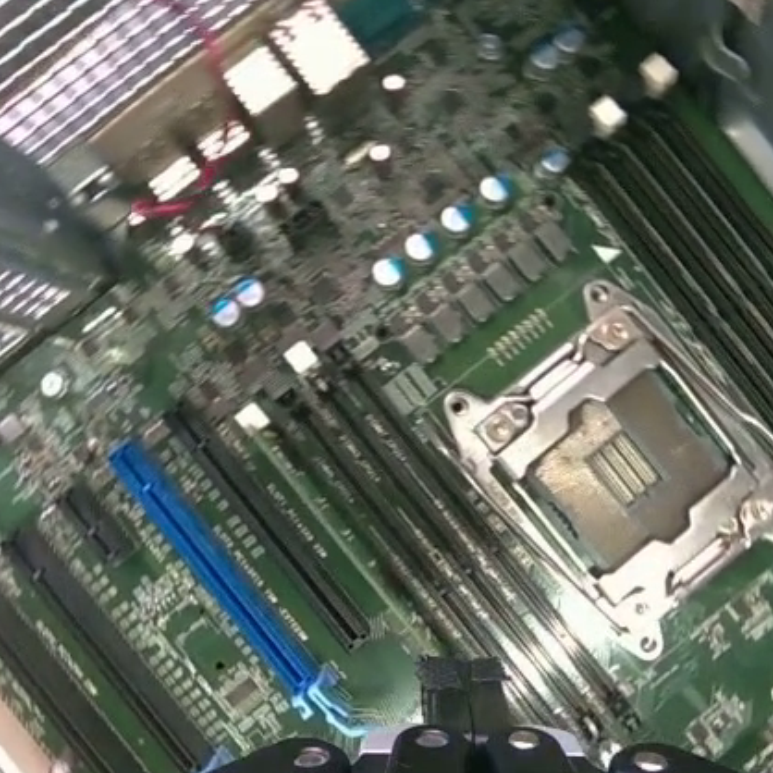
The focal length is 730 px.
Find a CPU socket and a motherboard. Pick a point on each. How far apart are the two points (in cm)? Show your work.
CPU socket: pixel (638, 474), depth ≈ 22.4 cm
Motherboard: pixel (490, 372), depth ≈ 22.5 cm
Offset in the image plane ≈ 5.5 cm
Depth offset = 22.5 − 22.4 = 0.1 cm
Straight-line distance = √(offset in the image plane² + depth offset²) = √(5.5² + 0.1²) = 5.5 cm
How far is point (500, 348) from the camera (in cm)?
22.4
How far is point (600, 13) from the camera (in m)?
0.228
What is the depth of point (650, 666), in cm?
22.5
